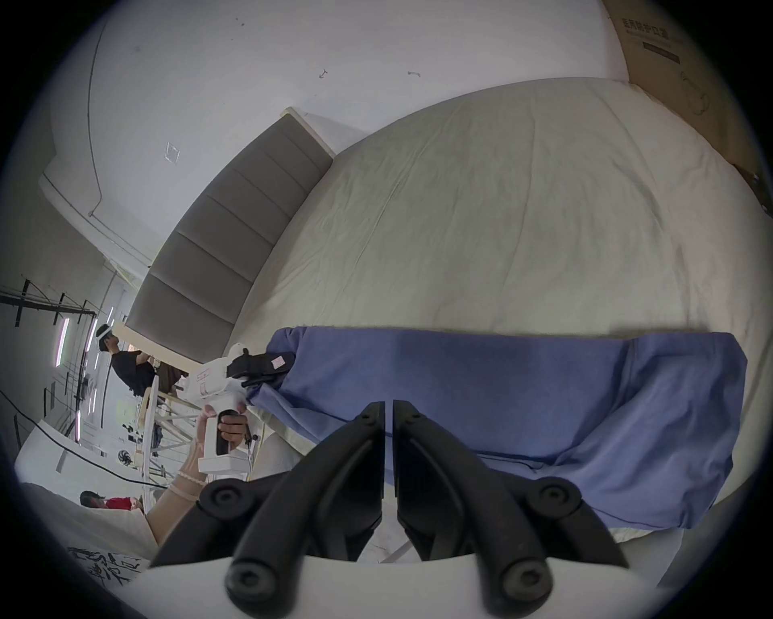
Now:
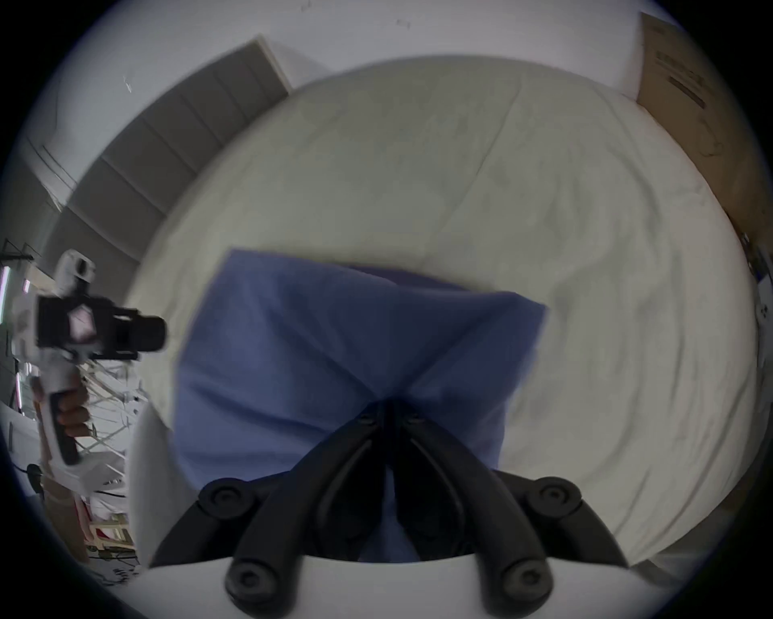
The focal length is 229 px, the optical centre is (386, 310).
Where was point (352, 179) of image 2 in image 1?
[432, 251]
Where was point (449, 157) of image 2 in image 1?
[497, 221]
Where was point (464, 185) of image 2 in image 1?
[513, 245]
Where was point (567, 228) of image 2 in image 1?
[588, 261]
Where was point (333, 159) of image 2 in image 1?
[410, 233]
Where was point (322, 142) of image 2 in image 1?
[393, 216]
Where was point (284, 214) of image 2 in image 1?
[384, 282]
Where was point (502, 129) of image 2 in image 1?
[530, 182]
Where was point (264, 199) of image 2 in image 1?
[361, 270]
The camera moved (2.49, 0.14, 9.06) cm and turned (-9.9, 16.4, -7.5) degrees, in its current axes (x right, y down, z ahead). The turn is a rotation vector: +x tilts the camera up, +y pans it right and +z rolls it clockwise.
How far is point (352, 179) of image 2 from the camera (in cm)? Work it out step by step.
Same point in image 1: (432, 251)
Lens distortion: too large to triangulate
Depth: about 21.2 cm
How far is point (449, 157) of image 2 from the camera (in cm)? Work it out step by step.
Same point in image 1: (497, 221)
Lens distortion: too large to triangulate
Depth: about 19.3 cm
